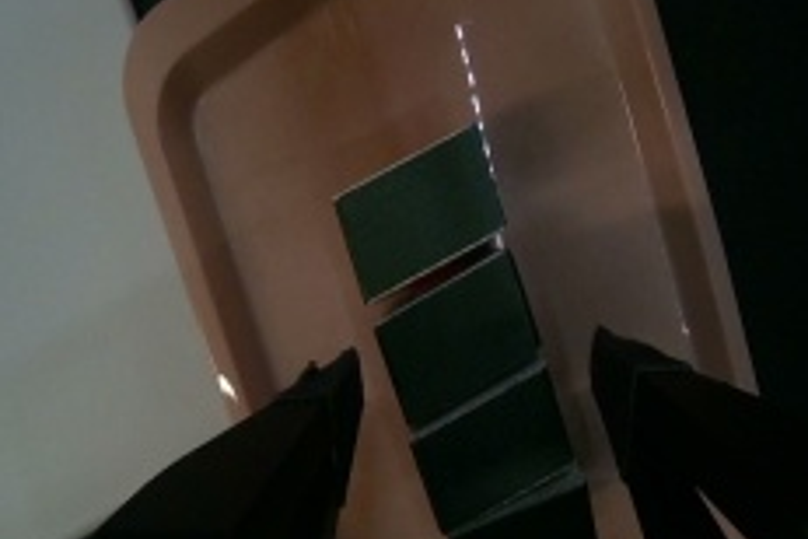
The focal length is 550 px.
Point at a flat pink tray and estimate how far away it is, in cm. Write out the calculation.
Pixel: (592, 71)
Endpoints: (222, 390), (723, 248)
Size in the image = √((723 − 222)² + (390 − 248)²) = 521 px
True size ≈ 15.8 cm
Depth = focal length × true size / size in the image = 550 × 15.8 / 521 = 16.7 cm
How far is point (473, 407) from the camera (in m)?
0.13
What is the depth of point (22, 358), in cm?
16.9
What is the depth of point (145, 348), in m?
0.17
